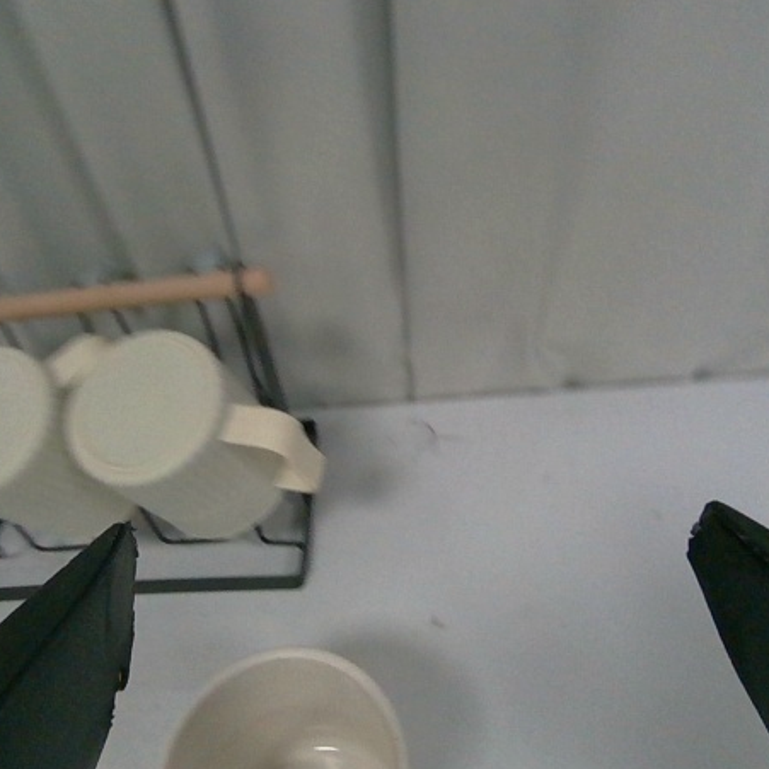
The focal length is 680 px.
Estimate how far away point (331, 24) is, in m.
0.310
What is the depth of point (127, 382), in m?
0.313
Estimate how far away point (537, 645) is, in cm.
35.8
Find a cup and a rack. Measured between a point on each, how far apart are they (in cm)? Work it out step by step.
Cup: pixel (292, 711), depth ≈ 31.9 cm
Rack: pixel (285, 536), depth ≈ 43.0 cm
Gap across the image ≈ 5.8 cm
Depth gap = 43.0 - 31.9 = 11.1 cm
Distance = √(gap across the image² + depth gap²) = √(5.8² + 11.1²) = 12.5 cm
